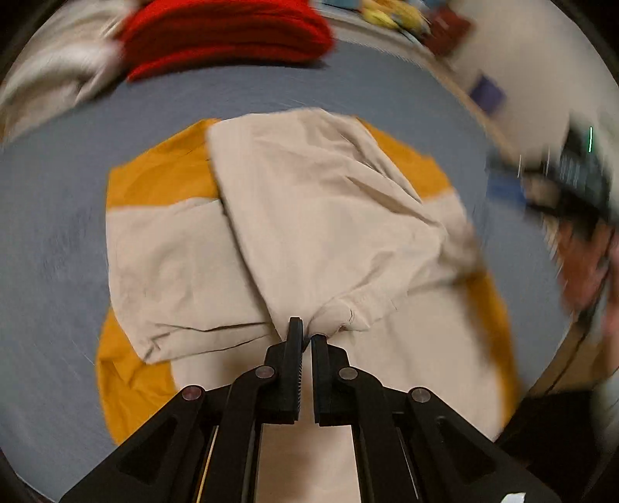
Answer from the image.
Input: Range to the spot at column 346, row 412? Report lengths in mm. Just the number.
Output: 65
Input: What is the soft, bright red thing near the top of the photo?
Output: Folded red cloth
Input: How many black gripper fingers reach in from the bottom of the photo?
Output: Two
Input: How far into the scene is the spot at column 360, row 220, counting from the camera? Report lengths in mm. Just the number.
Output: 250
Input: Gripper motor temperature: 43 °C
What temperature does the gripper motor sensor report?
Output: The gripper motor sensor reports 43 °C.
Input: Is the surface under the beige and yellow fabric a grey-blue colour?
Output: Yes, the surface under the fabric is grey-blue.
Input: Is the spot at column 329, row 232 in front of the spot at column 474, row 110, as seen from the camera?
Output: Yes
